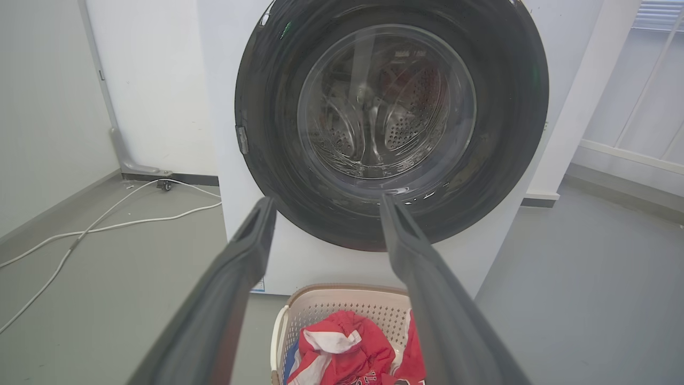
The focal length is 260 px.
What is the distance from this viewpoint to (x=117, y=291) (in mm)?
669

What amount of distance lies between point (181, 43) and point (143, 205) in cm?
63.5

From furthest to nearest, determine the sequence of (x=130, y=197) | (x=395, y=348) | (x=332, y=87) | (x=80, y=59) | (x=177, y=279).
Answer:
(x=130, y=197)
(x=80, y=59)
(x=177, y=279)
(x=395, y=348)
(x=332, y=87)

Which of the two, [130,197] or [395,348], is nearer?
[395,348]

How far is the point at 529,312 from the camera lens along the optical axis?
70.1 centimetres

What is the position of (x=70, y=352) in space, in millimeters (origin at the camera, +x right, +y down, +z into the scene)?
(-575, 358, 519)

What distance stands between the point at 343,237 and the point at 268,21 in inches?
15.03

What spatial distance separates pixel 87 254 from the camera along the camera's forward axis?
2.540 feet

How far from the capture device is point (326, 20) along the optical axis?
1.190ft

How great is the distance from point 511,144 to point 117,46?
1284 mm

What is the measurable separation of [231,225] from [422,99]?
457mm

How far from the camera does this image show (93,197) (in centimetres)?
103.4

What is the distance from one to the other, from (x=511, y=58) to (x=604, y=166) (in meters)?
1.715

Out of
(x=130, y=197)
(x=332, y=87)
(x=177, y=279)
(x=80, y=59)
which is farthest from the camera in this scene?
(x=130, y=197)

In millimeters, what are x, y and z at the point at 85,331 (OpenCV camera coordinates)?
(-579, 335, 562)

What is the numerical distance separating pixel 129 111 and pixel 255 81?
98.0 centimetres

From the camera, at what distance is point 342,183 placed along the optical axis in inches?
21.10

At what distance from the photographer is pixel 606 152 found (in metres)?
1.446

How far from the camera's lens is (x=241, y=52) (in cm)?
40.4

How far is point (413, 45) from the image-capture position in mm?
399

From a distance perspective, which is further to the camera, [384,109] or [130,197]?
[130,197]

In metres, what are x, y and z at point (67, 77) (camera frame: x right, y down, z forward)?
(-0.927, -0.365, 0.838)

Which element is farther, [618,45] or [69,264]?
[618,45]
